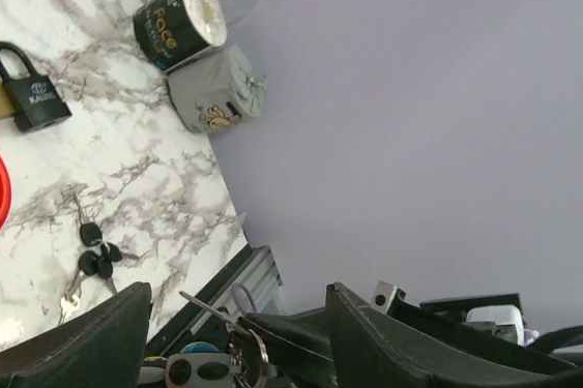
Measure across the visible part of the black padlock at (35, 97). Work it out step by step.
Physical size ≈ 9.1 cm
Edge pixels: (15, 45), (46, 126)
Apparent size = √((46 - 15)² + (126 - 45)²) = 87 px
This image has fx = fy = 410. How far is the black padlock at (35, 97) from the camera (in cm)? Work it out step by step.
Distance = focal length × physical size / apparent size = 410 × 9.1 / 87 = 42.9 cm
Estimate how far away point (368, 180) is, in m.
0.694
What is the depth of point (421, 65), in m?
0.600
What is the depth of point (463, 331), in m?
0.180
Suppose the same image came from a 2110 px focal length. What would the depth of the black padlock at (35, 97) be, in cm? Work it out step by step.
Distance = focal length × physical size / apparent size = 2110 × 9.1 / 87 = 220.7 cm
